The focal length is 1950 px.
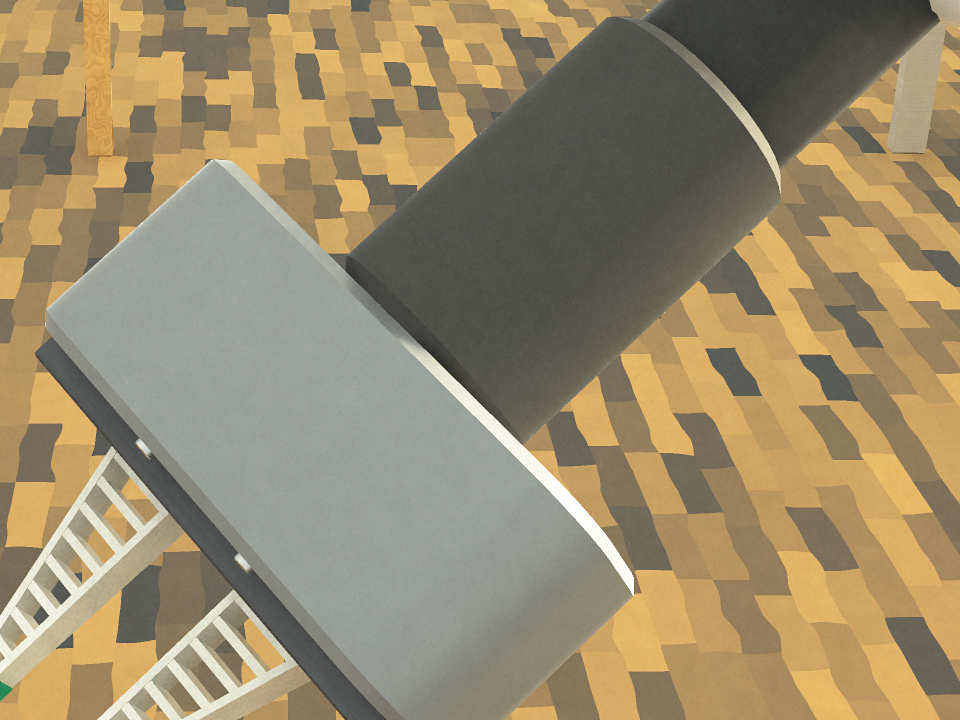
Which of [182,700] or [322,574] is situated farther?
[182,700]

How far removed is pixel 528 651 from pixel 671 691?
6.314 ft

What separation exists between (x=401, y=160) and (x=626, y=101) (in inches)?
134.43

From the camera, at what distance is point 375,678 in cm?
34.1

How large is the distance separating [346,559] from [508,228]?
0.07 meters

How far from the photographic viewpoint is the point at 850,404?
292.9 centimetres

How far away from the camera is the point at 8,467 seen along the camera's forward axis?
2613 millimetres

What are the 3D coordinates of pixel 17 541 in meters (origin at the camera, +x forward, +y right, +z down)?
(2.448, -0.580, 0.228)

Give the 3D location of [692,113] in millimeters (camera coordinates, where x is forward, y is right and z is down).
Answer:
(372, 40, -47)

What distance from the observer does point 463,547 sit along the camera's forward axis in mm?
344

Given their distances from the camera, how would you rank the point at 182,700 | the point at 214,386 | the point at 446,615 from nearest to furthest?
the point at 446,615 < the point at 214,386 < the point at 182,700

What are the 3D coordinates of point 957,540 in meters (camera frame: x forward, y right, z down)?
(2.584, 0.632, 0.239)

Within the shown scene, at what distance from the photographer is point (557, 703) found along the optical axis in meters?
2.21

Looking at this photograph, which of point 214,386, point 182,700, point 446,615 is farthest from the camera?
point 182,700

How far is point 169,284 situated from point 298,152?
342.1 cm

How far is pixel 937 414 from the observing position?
2.92m

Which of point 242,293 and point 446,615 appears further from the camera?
point 242,293

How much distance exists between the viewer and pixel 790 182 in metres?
3.78

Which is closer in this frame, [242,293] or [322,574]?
[322,574]

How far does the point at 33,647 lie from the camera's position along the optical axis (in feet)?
1.27

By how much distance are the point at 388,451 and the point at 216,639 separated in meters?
0.06

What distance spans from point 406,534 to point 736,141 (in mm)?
99

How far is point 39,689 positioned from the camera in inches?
85.54
